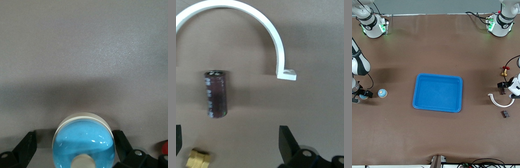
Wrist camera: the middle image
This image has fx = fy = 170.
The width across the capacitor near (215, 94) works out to 1.0 in.
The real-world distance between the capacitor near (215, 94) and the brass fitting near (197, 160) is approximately 4.9 in.
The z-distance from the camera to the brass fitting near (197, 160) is 10.3 in.
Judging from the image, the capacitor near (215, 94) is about 2.6 in long.
